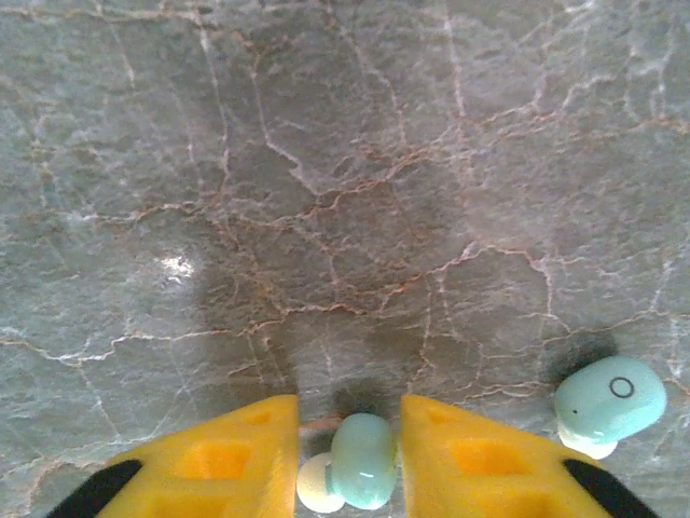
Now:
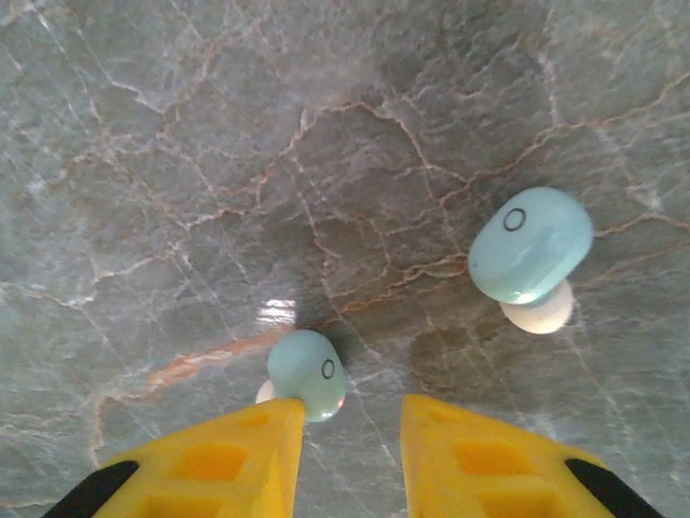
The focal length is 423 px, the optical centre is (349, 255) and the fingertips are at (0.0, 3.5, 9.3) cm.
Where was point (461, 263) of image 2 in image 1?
[533, 388]
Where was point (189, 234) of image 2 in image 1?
[283, 318]
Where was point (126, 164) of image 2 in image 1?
[238, 231]
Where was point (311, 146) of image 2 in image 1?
[462, 273]
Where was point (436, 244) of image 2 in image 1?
[522, 372]
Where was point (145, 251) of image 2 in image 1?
[213, 323]
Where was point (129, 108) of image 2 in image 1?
[277, 176]
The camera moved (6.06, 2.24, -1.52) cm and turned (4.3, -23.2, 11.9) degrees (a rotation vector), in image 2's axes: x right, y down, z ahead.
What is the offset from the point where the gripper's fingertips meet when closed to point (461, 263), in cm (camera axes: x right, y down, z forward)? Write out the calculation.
Match in image 1: (533, 388)
Lens distortion: small
Corrected for the turn = (533, 388) rotated by (-4.3, 23.2, -11.9) degrees = (851, 400)
Disparity in x = 851 - 461 = 390 px
Pixels from centre = 851 - 349 = 502 px
Depth = (focal length * move right - pixels from centre * move ahead) / disparity = (423 * 6.06 - 502 * (-1.52)) / 390 = (2563.38 - (-763.04)) / 390 = 3326.42 / 390 = 8.5 cm
Right of the camera = (x - centre x) * depth / focal length = (461 - 349) * 8.5 / 423 = 2.3 cm
Down from the camera = (y - centre y) * depth / focal length = (263 - 255) * 8.5 / 423 = 0.2 cm
From the fingertips = (right, down, depth) - fingertips = (2.3, 0.2, 8.5) - (0.0, 3.5, 9.3) = (2.3, -3.3, -0.8) cm
Would the fingertips close on that exact spot? no
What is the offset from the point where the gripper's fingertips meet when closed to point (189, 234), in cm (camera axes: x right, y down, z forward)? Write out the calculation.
Match in image 1: (283, 318)
Lens distortion: small
Corrected for the turn = (283, 318) rotated by (-4.3, 23.2, -11.9) degrees = (475, 348)
Disparity in x = 475 - 189 = 286 px
Pixels from centre = 475 - 349 = 126 px
Depth = (focal length * move right - pixels from centre * move ahead) / disparity = (423 * 6.06 - 126 * (-1.52)) / 286 = (2563.38 - (-191.52)) / 286 = 2754.9 / 286 = 9.6 cm
Right of the camera = (x - centre x) * depth / focal length = (189 - 349) * 9.6 / 423 = -3.6 cm
Down from the camera = (y - centre y) * depth / focal length = (234 - 255) * 9.6 / 423 = -0.5 cm
From the fingertips = (right, down, depth) - fingertips = (-3.6, -0.5, 9.6) - (0.0, 3.5, 9.3) = (-3.6, -4.0, 0.3) cm
Would the fingertips close on that exact spot? no
